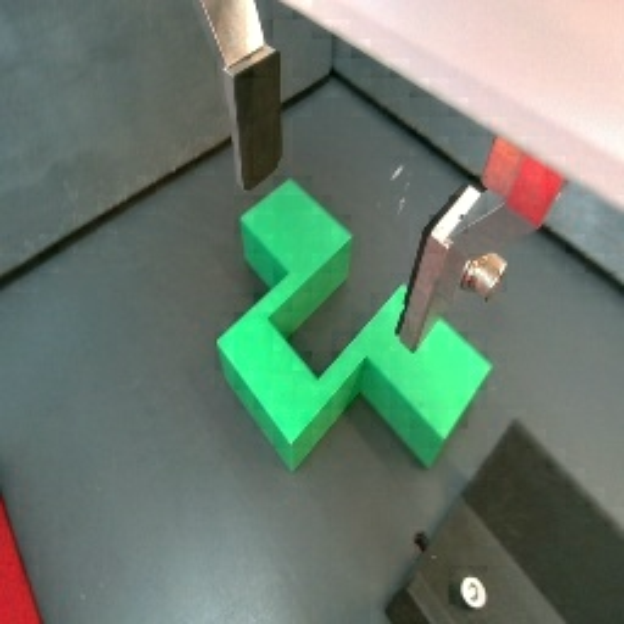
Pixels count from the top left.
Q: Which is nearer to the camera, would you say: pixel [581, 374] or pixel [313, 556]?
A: pixel [313, 556]
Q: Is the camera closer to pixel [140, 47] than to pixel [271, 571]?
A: No
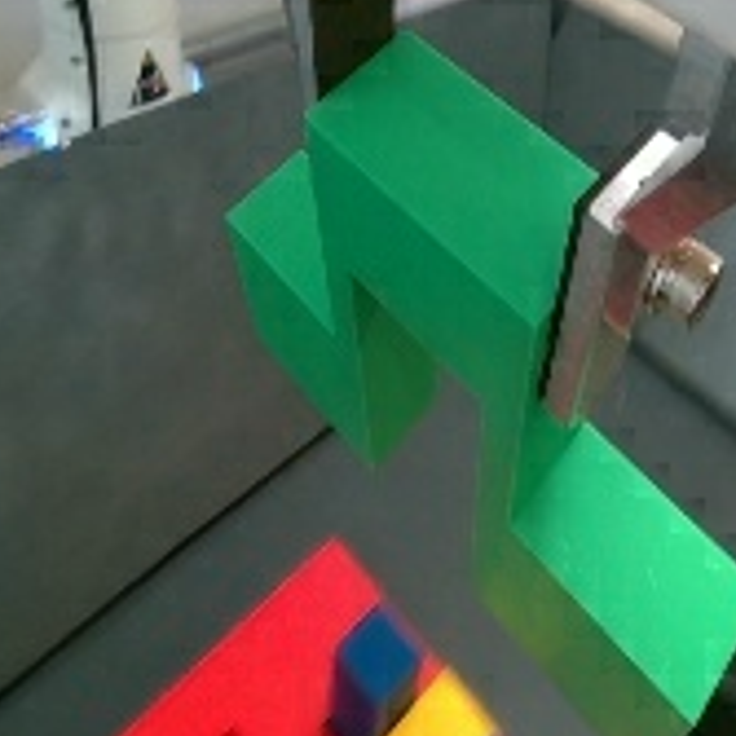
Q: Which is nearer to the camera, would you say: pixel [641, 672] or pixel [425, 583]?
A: pixel [641, 672]
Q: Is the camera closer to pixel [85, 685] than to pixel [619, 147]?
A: Yes
